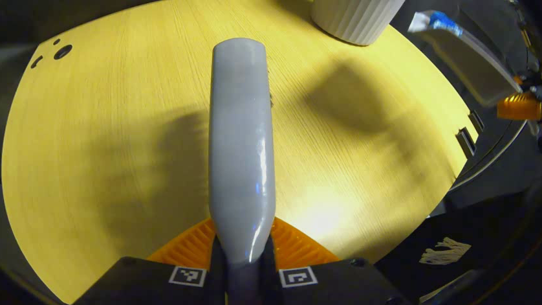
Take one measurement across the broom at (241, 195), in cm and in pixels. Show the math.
Actual size ~ 3.6 cm
Opposite edges: (209, 195), (275, 195)
Size in the image = 275 - 209 = 66 px
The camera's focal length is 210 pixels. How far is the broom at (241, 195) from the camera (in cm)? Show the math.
Depth = focal length * actual size / size in the image = 210 * 3.6 / 66 = 11.5 cm
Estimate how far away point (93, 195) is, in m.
0.192
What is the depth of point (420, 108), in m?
0.314
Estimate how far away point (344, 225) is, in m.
0.203
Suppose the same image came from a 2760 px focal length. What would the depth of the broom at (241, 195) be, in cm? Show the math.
Depth = focal length * actual size / size in the image = 2760 * 3.6 / 66 = 150.5 cm
